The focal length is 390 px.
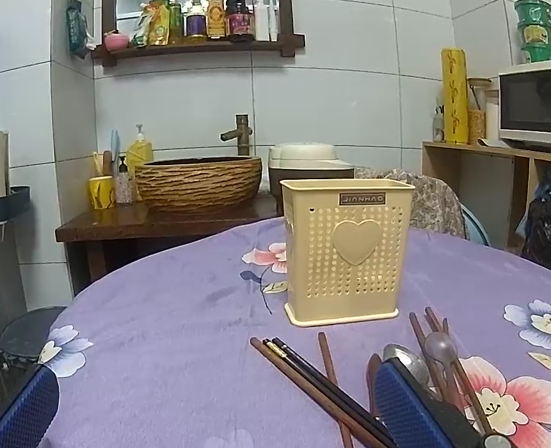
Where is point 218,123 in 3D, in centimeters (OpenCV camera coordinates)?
(-20.3, -37.5, 141.2)

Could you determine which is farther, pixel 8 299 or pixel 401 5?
pixel 401 5

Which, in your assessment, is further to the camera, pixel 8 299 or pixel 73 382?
pixel 8 299

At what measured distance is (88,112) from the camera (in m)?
1.25

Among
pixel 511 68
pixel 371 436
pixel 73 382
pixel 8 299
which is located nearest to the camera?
pixel 371 436

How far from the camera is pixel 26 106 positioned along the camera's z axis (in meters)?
0.92

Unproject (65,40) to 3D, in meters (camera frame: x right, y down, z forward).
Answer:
(-0.623, -0.587, 0.996)

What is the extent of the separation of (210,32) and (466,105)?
961 millimetres

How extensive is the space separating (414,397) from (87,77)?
145.3cm

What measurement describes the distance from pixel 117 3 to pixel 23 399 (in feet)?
5.19

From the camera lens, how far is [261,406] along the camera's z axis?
0.29 m

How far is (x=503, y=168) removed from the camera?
1.26 metres

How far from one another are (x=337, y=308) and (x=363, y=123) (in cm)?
119.6

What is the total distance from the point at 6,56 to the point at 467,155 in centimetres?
170.7

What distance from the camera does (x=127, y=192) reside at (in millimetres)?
1263

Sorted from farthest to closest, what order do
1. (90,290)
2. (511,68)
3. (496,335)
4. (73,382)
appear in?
(511,68) > (90,290) > (496,335) > (73,382)

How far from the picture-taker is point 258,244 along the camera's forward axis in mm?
734

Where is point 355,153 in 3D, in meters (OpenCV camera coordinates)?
(0.318, -0.275, 1.512)

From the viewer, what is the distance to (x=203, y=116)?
139.8cm

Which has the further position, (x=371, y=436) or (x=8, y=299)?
(x=8, y=299)

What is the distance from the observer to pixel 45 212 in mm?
991

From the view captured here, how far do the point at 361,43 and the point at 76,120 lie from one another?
1097mm

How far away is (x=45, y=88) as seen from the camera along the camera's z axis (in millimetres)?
920
